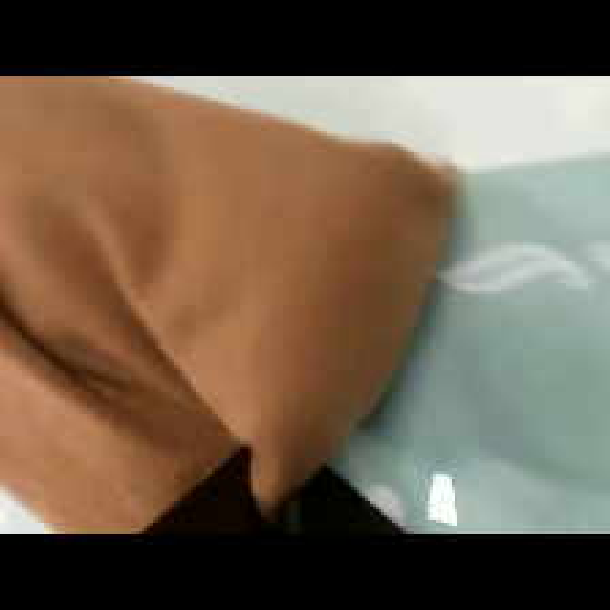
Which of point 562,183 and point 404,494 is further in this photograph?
point 404,494

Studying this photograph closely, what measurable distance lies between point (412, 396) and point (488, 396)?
0.064ft

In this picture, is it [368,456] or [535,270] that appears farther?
[368,456]

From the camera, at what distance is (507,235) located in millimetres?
125

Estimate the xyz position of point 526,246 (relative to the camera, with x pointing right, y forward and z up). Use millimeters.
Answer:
(52, 123, 18)

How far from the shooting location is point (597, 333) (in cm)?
12.0

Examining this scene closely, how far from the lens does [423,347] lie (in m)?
0.147

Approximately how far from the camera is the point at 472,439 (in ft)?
0.483

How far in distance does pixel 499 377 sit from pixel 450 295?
2.1 cm

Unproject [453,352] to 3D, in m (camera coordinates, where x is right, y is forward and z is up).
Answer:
(0.043, 0.142, -0.003)

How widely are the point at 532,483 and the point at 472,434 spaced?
0.016m

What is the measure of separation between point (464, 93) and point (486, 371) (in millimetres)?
59

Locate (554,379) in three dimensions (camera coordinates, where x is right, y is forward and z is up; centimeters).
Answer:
(6.0, 12.9, -0.8)

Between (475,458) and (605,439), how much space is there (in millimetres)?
30

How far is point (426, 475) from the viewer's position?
0.160 m

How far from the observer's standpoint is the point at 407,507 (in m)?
0.168

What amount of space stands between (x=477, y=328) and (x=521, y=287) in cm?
1.4

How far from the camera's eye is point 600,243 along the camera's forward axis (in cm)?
11.4

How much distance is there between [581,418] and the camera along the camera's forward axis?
12.8 cm

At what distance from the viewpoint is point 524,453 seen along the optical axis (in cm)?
14.0
